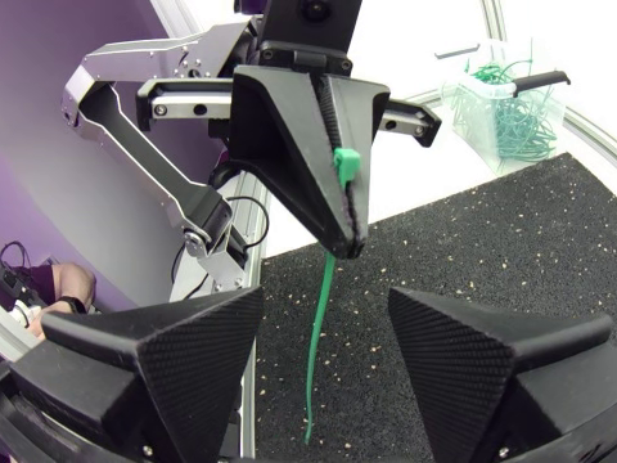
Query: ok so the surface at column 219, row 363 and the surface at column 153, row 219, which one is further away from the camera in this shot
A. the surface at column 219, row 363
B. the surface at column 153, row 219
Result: B
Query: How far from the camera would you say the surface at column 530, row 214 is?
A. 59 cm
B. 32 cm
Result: B
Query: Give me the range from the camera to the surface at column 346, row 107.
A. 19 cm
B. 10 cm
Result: B
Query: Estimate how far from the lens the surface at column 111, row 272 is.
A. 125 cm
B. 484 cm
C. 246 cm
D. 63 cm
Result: A
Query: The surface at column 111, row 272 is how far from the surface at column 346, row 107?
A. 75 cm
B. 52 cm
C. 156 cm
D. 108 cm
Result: C
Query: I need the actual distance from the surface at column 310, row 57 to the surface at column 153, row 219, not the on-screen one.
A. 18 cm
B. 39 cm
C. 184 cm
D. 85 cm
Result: C
